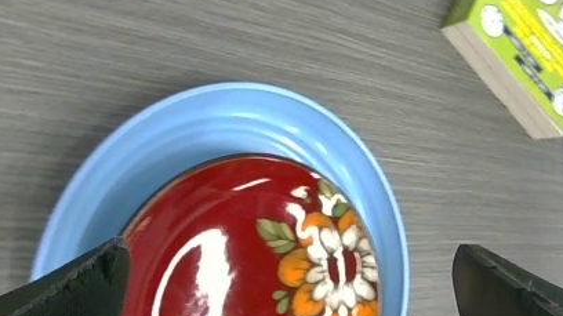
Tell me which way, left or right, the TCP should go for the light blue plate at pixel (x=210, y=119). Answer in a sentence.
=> Relative to my fingers, the light blue plate at pixel (x=210, y=119) is on my left.
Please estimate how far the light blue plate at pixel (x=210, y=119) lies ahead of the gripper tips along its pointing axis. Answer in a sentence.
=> The approach-axis offset between the TCP and the light blue plate at pixel (x=210, y=119) is 10.5 cm.
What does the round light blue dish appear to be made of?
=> It appears to be plastic.
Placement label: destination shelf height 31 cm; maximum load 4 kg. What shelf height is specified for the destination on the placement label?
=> 31 cm
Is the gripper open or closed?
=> The gripper is open.
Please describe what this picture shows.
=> A glossy dark red object decorated with white and orange flowers rests in a round light blue dish on a grey wood-grain surface, with part of a green and yellow block or box at the upper right and dark gripper fingertips at the lower edges.
